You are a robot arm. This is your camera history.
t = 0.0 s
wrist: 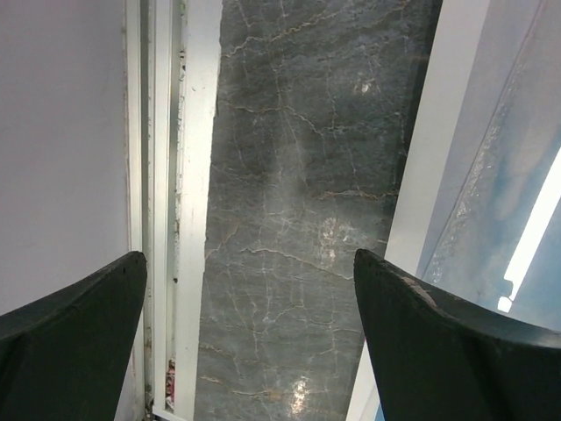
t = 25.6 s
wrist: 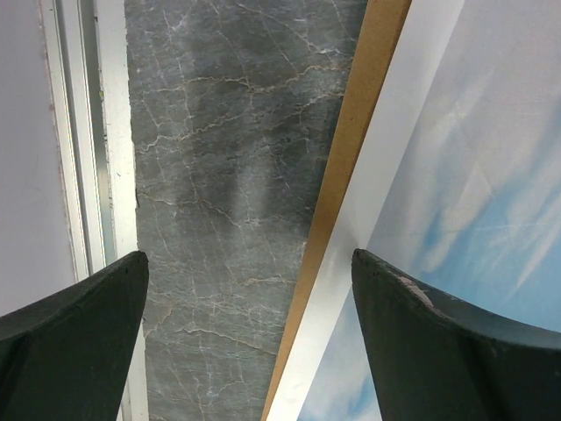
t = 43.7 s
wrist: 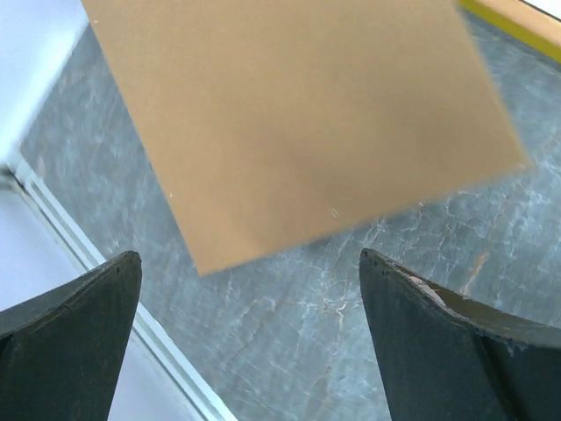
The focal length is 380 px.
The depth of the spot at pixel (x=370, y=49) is 21.1 cm.
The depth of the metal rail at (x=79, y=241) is 48.5 cm.
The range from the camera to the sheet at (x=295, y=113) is 24.2 cm.
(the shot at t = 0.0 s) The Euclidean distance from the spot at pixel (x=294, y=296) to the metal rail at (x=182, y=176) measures 9.2 cm.
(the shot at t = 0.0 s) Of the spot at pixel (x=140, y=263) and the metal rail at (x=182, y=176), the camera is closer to the spot at pixel (x=140, y=263).
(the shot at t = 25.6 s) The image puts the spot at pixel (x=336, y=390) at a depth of 18.6 cm.
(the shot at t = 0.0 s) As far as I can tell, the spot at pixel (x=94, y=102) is 21.8 cm from the camera.
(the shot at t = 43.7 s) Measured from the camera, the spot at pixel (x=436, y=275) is 33.9 cm away.
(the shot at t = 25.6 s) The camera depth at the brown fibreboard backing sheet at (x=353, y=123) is 13.8 cm.
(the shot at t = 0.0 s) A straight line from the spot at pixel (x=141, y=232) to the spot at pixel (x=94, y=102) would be 9.5 cm long.
